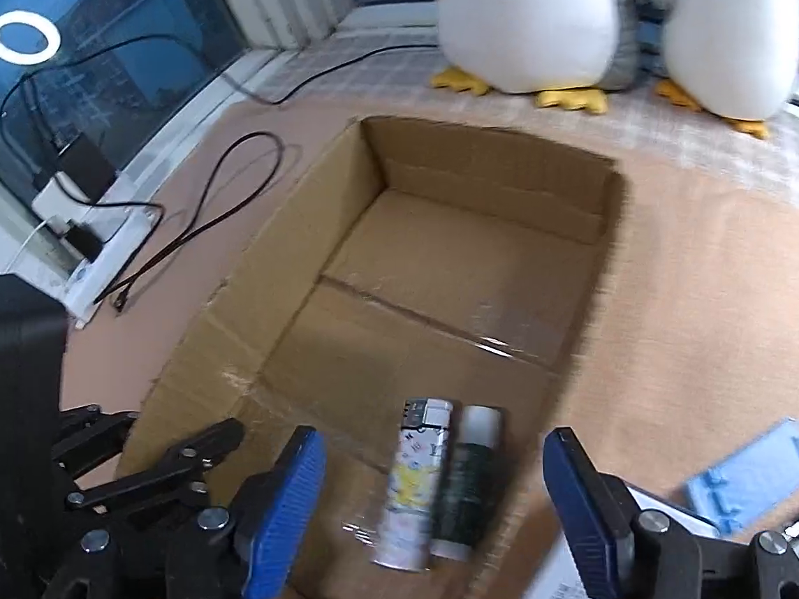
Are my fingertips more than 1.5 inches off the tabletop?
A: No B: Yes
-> B
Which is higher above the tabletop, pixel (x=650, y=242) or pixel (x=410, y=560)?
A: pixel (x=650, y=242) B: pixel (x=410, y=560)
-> B
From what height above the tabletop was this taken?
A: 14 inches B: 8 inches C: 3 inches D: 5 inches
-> B
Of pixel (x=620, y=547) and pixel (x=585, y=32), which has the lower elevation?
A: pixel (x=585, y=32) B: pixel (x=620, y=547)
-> A
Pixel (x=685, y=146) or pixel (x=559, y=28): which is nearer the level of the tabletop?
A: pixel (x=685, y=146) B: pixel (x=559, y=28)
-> A
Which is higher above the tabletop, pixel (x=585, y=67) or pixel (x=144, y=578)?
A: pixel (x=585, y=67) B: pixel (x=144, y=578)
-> B
